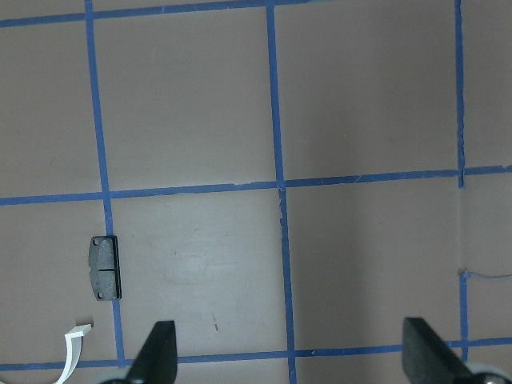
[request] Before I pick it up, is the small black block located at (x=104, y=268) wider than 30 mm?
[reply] yep
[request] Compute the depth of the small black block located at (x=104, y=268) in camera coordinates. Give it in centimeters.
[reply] about 53 cm
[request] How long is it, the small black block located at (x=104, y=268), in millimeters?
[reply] about 93 mm
